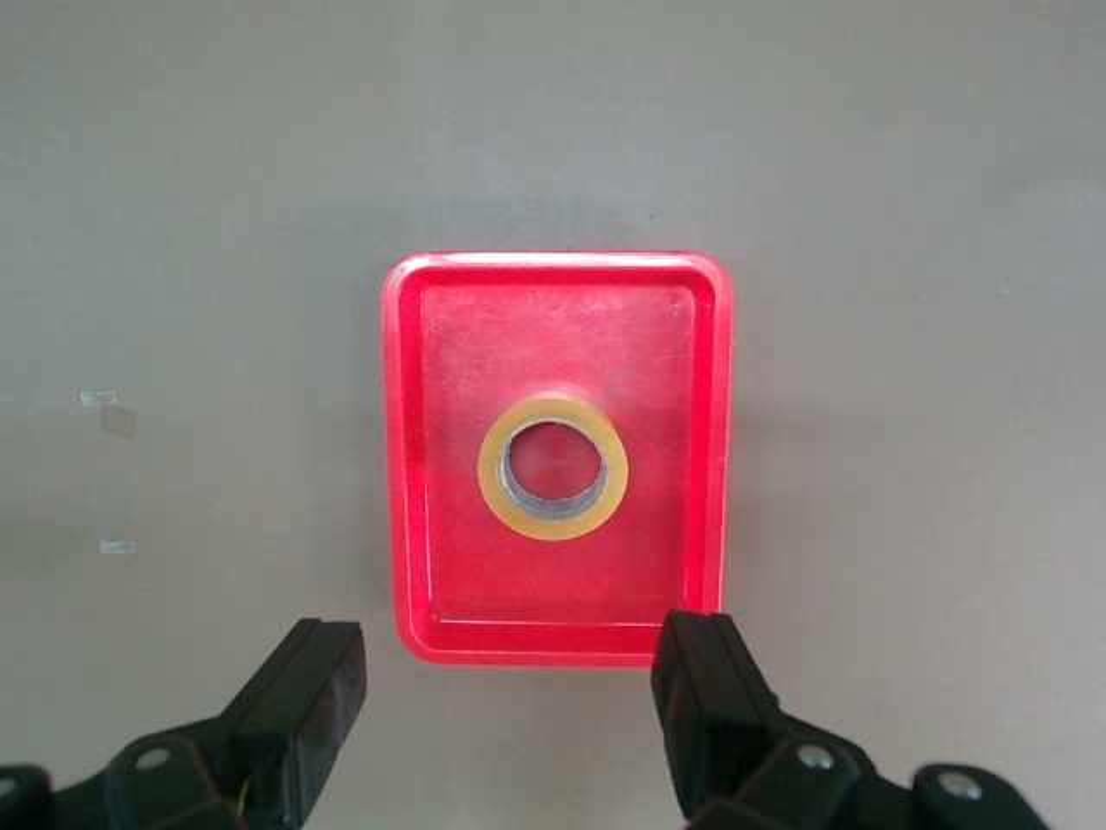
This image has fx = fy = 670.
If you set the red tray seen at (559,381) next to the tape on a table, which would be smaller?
tape
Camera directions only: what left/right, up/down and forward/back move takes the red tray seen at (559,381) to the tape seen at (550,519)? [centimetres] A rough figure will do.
1 to the left; 11 down; 3 back
